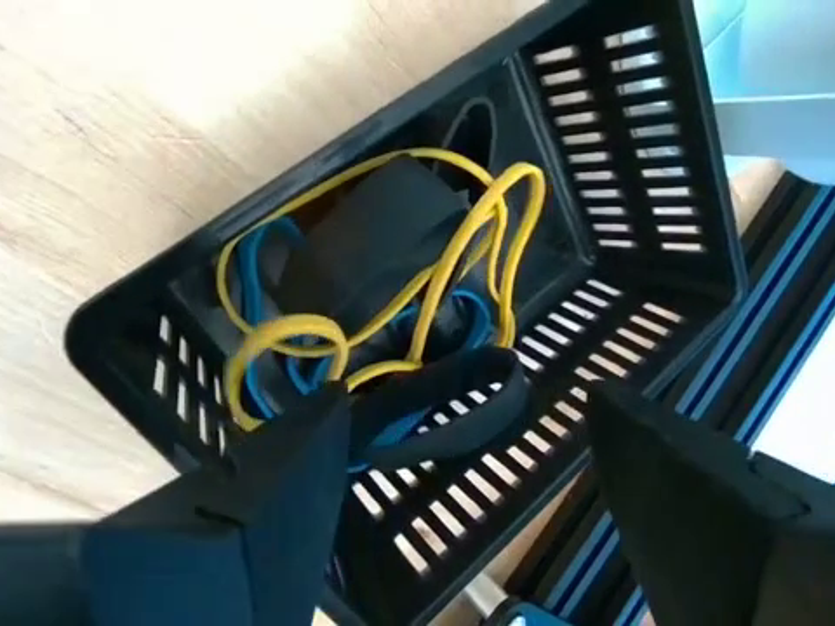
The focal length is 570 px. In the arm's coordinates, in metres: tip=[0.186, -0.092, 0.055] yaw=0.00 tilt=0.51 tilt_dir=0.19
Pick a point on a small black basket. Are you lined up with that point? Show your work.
Small black basket: pixel (588, 75)
Going straight down, the gripper lands at: (368, 333)
Offset right in the image ≈ 0.070 m
Offset up in the image ≈ 0.070 m
Image right, in the arm's axes = (cos(yaw), sin(yaw)) = (cos(0.00), sin(0.00)) = (1.000, 0.000)
Image up, in the arm's axes = (-sin(yaw), cos(yaw)) = (0.000, 1.000)
Move = offset right × image right + offset up × image up = 0.070 × (1.000, 0.000) + 0.070 × (0.000, 1.000) = (0.070, 0.070) m
Goal = tip + move = (0.186, -0.092) + (0.070, 0.070) = (0.256, -0.022) m
Distance to move = √(0.070² + 0.070²) = 0.099 m
Lined up (within 0.02 m)? 0.099 ≥ 0.02, so no
